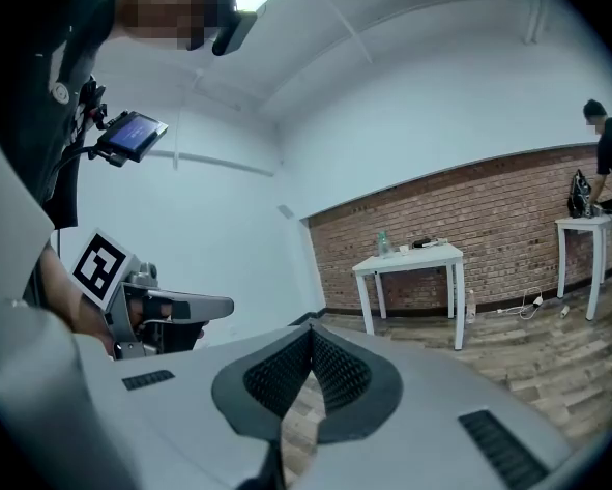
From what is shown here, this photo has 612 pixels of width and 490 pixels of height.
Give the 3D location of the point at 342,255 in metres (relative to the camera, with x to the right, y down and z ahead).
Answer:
(0.458, 0.131, 1.937)

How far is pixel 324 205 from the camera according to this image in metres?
1.867

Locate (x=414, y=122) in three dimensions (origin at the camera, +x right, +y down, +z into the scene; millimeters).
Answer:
(1046, -1203, 1106)

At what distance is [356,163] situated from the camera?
5.083 ft

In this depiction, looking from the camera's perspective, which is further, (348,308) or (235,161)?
(348,308)

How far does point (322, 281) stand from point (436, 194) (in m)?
1.740

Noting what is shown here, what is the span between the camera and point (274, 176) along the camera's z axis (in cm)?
211.9

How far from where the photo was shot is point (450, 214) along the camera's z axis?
1.133m

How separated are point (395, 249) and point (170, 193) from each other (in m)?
2.256

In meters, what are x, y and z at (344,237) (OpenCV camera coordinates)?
(0.472, -0.090, 1.890)

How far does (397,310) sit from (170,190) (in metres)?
2.602

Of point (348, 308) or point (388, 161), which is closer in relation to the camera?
point (388, 161)

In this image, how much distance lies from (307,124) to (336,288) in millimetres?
2313

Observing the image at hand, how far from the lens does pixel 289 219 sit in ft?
7.104

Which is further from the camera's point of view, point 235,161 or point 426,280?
point 235,161

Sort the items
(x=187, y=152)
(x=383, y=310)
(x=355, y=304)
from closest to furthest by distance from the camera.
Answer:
(x=187, y=152) → (x=383, y=310) → (x=355, y=304)

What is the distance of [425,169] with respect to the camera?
3.736 ft

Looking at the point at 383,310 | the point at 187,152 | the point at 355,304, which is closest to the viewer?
the point at 187,152

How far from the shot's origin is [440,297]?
123.1 centimetres

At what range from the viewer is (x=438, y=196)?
1.187 metres

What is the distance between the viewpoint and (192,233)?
124.0cm

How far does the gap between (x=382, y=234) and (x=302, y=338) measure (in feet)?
4.376

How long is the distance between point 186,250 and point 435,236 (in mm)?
2296
